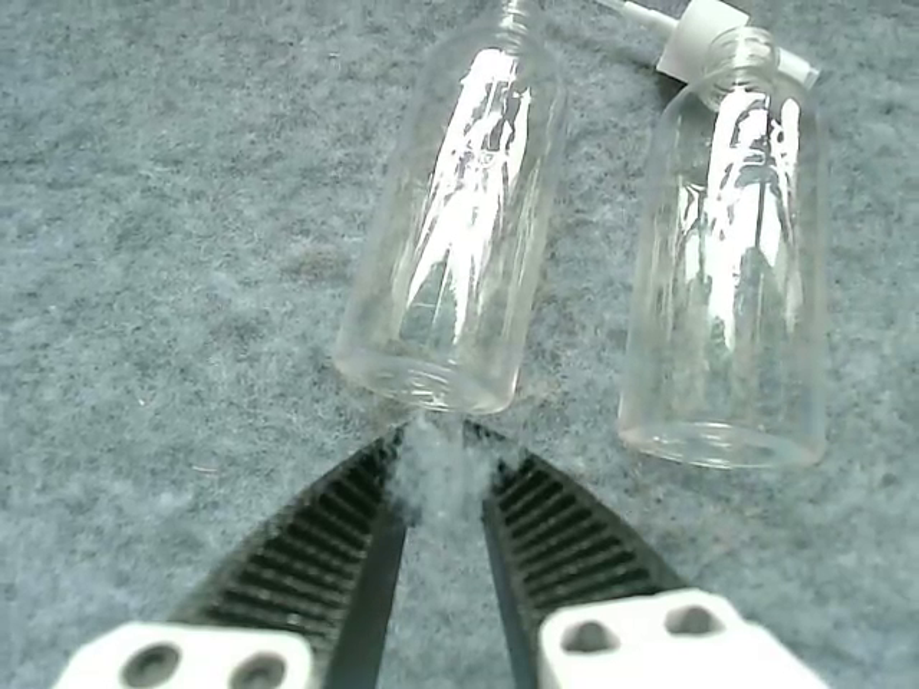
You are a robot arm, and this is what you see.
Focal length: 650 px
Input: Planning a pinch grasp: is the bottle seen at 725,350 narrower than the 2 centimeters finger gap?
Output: No
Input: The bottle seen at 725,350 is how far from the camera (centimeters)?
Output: Maybe 13.5 centimeters.
